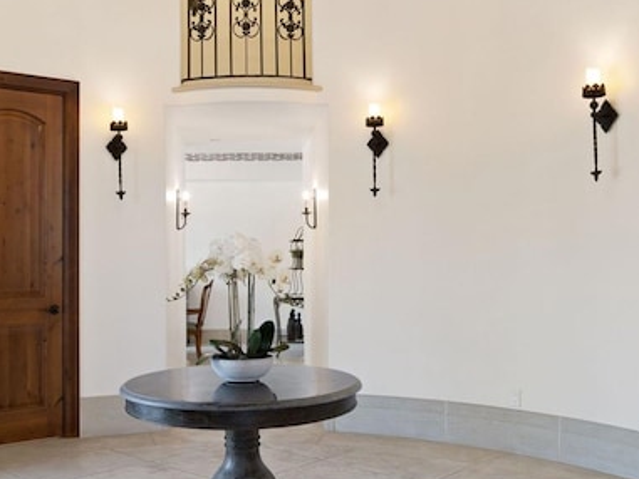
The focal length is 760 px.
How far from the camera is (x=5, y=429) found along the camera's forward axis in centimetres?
522

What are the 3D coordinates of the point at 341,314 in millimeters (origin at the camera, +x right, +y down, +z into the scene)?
(159, 573, 5935)

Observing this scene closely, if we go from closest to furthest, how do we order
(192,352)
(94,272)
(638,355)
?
(638,355) < (94,272) < (192,352)

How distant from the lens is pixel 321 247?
6271 mm

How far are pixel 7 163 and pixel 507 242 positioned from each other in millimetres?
3529

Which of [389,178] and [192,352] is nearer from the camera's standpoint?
[389,178]

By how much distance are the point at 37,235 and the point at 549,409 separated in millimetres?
3714

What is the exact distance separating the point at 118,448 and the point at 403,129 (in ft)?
10.2

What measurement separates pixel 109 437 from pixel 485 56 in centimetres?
386

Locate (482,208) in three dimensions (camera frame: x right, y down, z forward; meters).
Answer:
(1.12, -0.22, 5.49)

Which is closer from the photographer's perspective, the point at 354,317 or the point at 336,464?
the point at 336,464

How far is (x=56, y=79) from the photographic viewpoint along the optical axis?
5438 millimetres

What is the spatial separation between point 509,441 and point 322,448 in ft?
4.11

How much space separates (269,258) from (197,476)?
6.03ft

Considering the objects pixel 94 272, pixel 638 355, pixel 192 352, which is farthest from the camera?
pixel 192 352

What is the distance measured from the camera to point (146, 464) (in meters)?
4.85

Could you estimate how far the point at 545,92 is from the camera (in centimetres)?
519

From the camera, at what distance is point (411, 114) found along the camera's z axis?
5.77 metres

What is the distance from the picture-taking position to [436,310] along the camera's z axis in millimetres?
5652

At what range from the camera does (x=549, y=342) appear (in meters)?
5.18

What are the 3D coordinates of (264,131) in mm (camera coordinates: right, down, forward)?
(-483, -936, 6592)

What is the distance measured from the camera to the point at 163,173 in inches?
230

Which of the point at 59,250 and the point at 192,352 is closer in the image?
the point at 59,250
